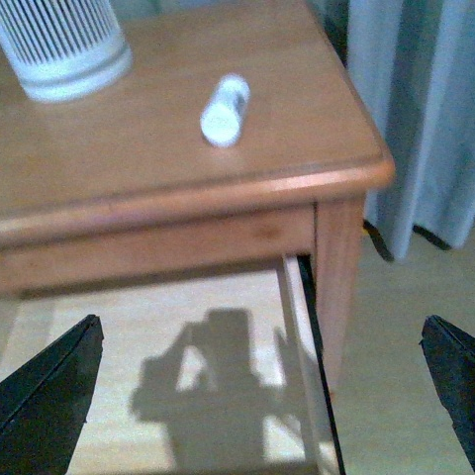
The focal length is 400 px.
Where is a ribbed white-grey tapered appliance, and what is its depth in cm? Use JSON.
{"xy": [56, 45], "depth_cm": 38.2}
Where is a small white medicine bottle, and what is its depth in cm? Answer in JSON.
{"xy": [225, 110], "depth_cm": 29.1}
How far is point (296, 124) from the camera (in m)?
0.30
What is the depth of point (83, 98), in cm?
40.1
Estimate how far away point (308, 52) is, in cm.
38.6
